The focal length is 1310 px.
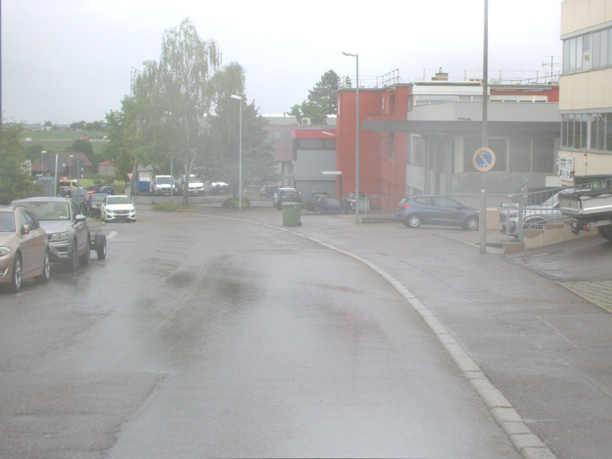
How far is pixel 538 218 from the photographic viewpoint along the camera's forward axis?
1531 inches

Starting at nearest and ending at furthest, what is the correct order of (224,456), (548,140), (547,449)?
(224,456) → (547,449) → (548,140)

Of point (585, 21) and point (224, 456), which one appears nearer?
point (224, 456)

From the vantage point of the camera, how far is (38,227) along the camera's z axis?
22900 millimetres

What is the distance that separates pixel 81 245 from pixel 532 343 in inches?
634

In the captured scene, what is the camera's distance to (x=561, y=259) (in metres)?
28.9

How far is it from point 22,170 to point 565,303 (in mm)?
23221

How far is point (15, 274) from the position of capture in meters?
21.4

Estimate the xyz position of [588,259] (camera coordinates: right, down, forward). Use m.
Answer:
(6.02, 0.64, 27.91)

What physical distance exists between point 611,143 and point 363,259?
23.6 m

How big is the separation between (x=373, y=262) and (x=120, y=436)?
829 inches

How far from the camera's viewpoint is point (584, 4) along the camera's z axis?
55.6 meters

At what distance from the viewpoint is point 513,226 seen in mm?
39646

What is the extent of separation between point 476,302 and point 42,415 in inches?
400

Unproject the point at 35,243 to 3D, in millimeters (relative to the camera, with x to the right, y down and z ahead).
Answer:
(-4467, 237, 21640)

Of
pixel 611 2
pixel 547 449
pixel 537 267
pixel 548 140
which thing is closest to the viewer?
pixel 547 449

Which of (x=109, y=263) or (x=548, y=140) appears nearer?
(x=109, y=263)

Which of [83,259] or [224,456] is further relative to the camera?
[83,259]

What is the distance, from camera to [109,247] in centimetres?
3464

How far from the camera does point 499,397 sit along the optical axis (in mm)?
10102

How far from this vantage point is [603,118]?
52.7 metres

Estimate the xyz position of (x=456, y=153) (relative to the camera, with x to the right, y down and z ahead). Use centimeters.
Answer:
(852, -424, 7414)

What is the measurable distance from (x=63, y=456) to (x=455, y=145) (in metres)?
67.2
